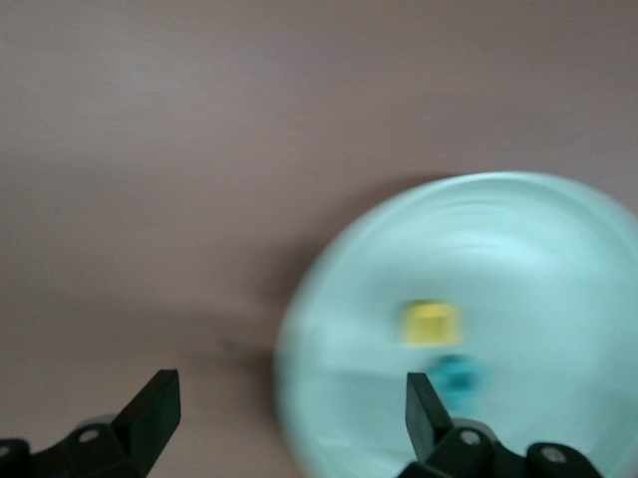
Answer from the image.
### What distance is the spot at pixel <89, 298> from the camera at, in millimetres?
The depth is 206 millimetres.

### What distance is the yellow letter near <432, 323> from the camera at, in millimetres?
The depth is 207 millimetres.

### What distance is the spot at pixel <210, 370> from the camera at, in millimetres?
The depth is 214 millimetres.

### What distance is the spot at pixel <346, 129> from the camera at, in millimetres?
The depth is 198 millimetres.

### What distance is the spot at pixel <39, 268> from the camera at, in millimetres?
The depth is 202 millimetres.

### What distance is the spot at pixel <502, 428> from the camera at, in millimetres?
The depth is 219 millimetres.

